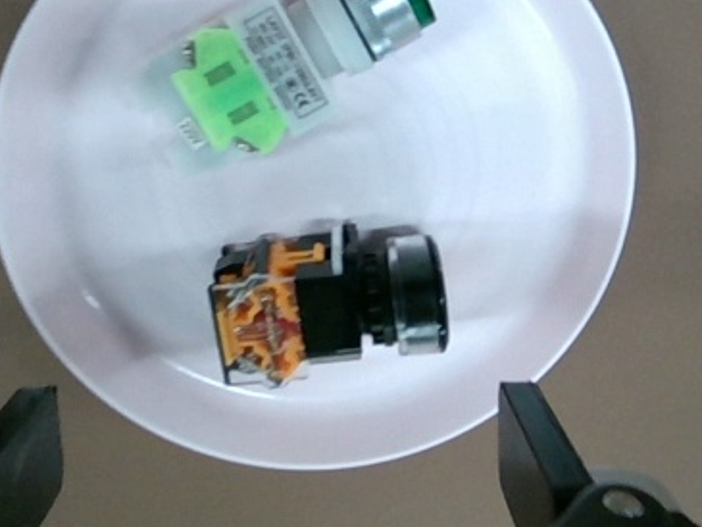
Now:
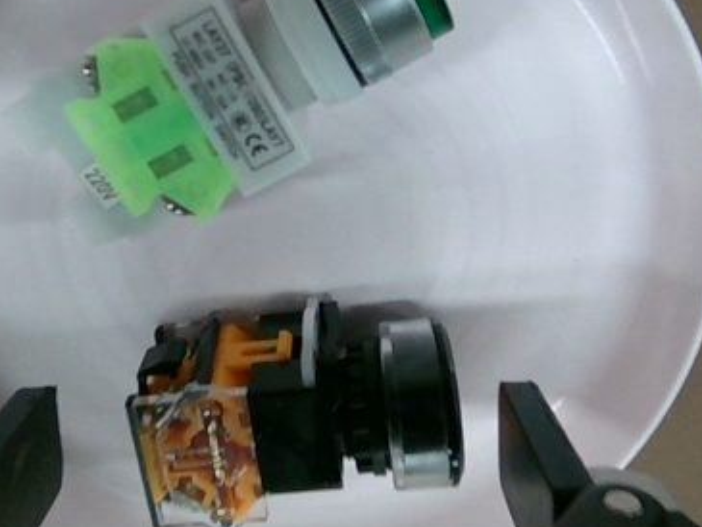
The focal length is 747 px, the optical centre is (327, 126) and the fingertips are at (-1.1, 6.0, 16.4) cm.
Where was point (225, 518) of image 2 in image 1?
[277, 378]
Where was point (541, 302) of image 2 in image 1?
[506, 227]
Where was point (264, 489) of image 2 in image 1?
[306, 354]
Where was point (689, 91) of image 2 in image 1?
[605, 69]
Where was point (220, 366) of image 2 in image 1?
[273, 266]
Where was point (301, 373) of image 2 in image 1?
[332, 267]
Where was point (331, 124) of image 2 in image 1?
[351, 91]
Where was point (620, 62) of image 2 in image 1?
[559, 49]
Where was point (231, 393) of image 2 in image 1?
[283, 280]
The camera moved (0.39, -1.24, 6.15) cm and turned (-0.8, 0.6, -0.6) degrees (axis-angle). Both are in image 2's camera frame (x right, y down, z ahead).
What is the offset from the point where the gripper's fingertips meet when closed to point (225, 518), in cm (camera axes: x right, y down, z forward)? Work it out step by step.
In image 1: (277, 378)
Lens distortion: small
With the camera's turn undone = (277, 378) rotated by (0.8, -0.6, 0.6) degrees = (267, 366)
Disparity in y = 366 - 518 = -152 px
Pixels from centre = 366 - 126 = 240 px
Depth = (focal length * move down - pixels from centre * move ahead) / disparity = (747 * (-1.24) - 240 * 6.15) / (-152) = (-926.28 - 1476) / (-152) = -2402.28 / (-152) = 15.8 cm
Right of the camera = (x - centre x) * depth / focal length = (225 - 327) * 15.8 / 747 = -2.2 cm
Down from the camera = (y - centre y) * depth / focal length = (518 - 126) * 15.8 / 747 = 8.3 cm
Offset = (right, down, depth) - fingertips = (-2.2, 8.3, 15.8) - (-1.1, 6.0, 16.4) = (-1.1, 2.3, -0.6) cm
Between the fingers? no
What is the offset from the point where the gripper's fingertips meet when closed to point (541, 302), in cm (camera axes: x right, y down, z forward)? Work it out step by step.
In image 1: (506, 227)
Lens distortion: small
With the camera's turn undone = (506, 227) rotated by (0.8, -0.6, 0.6) degrees = (496, 218)
Disparity in y = 218 - 302 = -84 px
Pixels from centre = 218 - 126 = 92 px
Depth = (focal length * move down - pixels from centre * move ahead) / disparity = (747 * (-1.24) - 92 * 6.15) / (-84) = (-926.28 - 565.8) / (-84) = -1492.08 / (-84) = 17.8 cm
Right of the camera = (x - centre x) * depth / focal length = (541 - 327) * 17.8 / 747 = 5.1 cm
Down from the camera = (y - centre y) * depth / focal length = (302 - 126) * 17.8 / 747 = 4.2 cm
Offset = (right, down, depth) - fingertips = (5.1, 4.2, 17.8) - (-1.1, 6.0, 16.4) = (6.2, -1.8, 1.4) cm
Between the fingers? no
